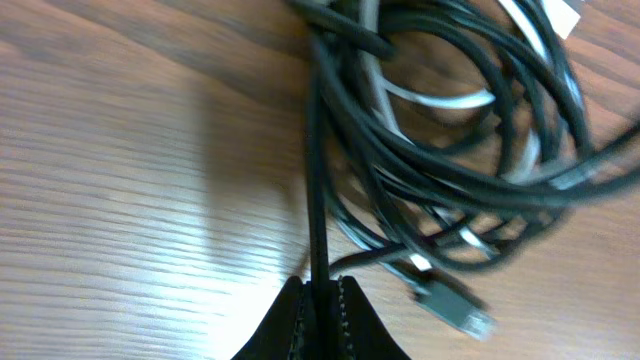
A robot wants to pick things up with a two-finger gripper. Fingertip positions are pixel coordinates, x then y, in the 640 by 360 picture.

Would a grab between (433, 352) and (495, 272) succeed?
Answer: Yes

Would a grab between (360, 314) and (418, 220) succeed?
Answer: No

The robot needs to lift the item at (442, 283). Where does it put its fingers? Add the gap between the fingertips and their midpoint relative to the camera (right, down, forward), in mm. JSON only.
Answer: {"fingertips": [[430, 351], [489, 266]], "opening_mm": 48, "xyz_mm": [63, 59, 148]}

